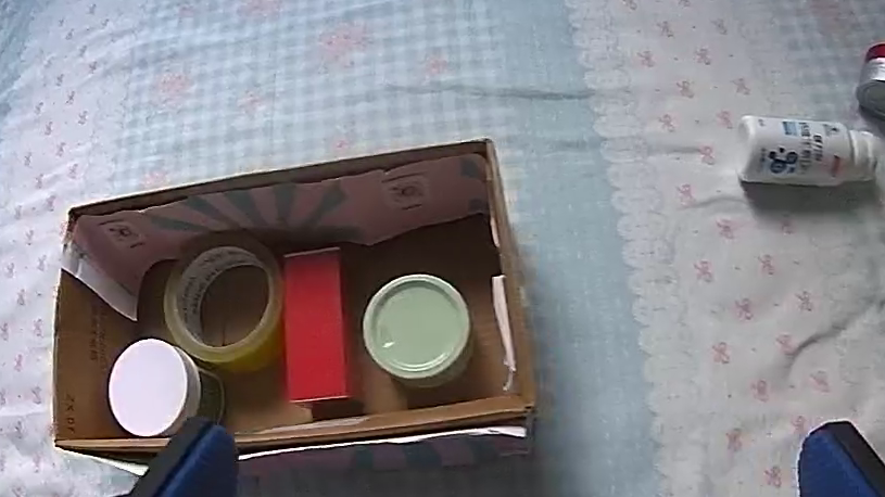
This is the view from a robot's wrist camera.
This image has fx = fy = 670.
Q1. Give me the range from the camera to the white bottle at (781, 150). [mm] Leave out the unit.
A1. 446

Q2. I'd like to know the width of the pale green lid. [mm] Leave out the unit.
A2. 70

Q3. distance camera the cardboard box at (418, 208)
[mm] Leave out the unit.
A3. 459

